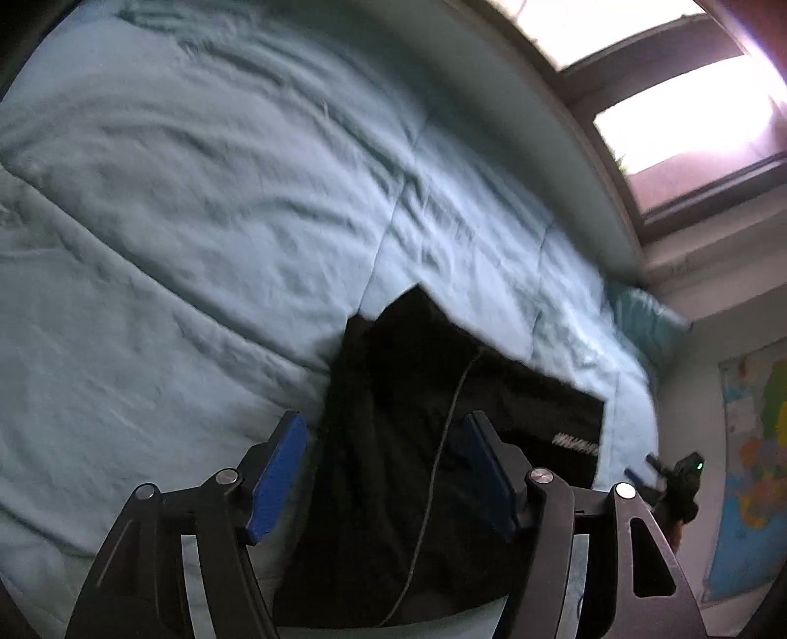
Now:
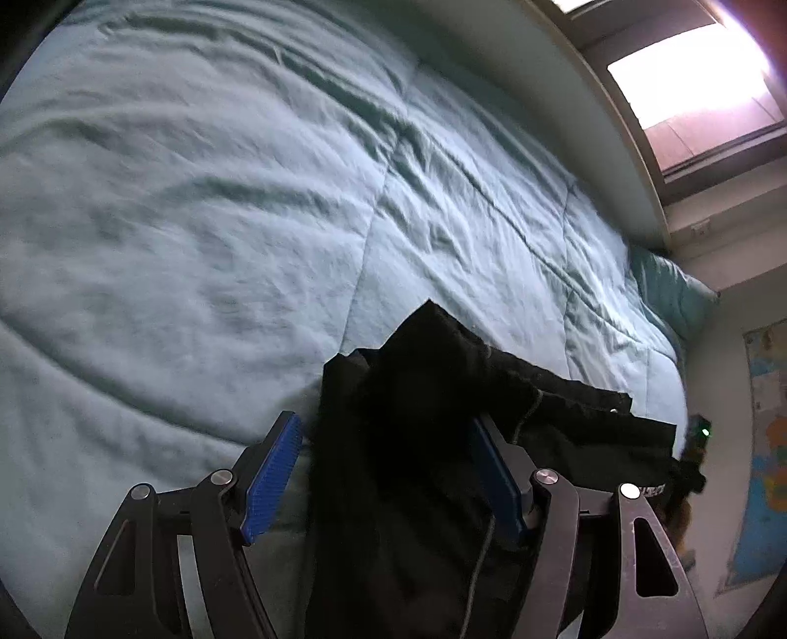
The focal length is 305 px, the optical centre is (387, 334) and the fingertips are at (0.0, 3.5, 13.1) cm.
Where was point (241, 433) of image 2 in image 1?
[291, 353]
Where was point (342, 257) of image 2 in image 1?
[361, 262]
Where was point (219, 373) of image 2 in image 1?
[284, 315]
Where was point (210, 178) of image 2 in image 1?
[285, 198]
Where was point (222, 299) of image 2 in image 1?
[288, 271]
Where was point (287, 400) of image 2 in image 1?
[320, 341]
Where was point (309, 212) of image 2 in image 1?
[343, 230]
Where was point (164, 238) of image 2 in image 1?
[254, 229]
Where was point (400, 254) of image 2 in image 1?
[399, 266]
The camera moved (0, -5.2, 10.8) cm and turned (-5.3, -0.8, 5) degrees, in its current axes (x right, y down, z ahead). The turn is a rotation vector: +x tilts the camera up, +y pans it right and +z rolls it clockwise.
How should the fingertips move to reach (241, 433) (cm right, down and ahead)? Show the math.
Same point in image 1: (291, 353)
Lens distortion: too large to triangulate
Depth by eye ~ 14.3 cm
Right of the camera ~ -7.8 cm
Down from the camera ~ 5.3 cm
From the fingertips = (right, down, depth) - fingertips = (-7.8, 5.3, 14.3) - (0.0, 3.5, 13.1) = (-7.8, 1.8, 1.2) cm
Between the fingers? no
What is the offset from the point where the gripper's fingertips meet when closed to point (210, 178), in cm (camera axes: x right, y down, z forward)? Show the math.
Same point in image 1: (285, 198)
Lens distortion: too large to triangulate
Depth by eye ~ 14.8 cm
Right of the camera ~ -11.0 cm
Down from the camera ~ -9.8 cm
From the fingertips = (right, down, depth) - fingertips = (-11.0, -9.8, 14.8) - (0.0, 3.5, 13.1) = (-11.0, -13.3, 1.7) cm
Between the fingers? no
